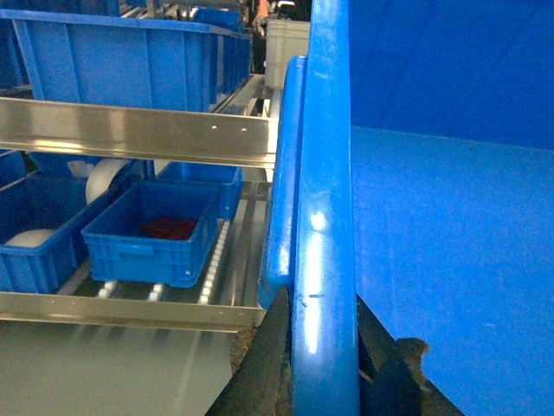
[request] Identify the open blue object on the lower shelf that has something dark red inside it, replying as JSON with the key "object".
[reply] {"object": "plastic bin"}
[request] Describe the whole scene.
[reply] A metal shelving unit holds blue plastic bins on its upper and lower levels, and one of the lower bins has something dark red in it. A large, smooth blue surface with a raised rim fills the right side of the view, very close to the camera. Dark gripper parts are partly visible at the bottom, behind the blue rim.
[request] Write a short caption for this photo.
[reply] Blue bins on metal shelving
[request] what's the gap in depth from point (495,191) to the blue box seen at (151,229)
[reply] Behind point (495,191), at a greater camera distance, sits the blue box seen at (151,229), by 40.2 in.
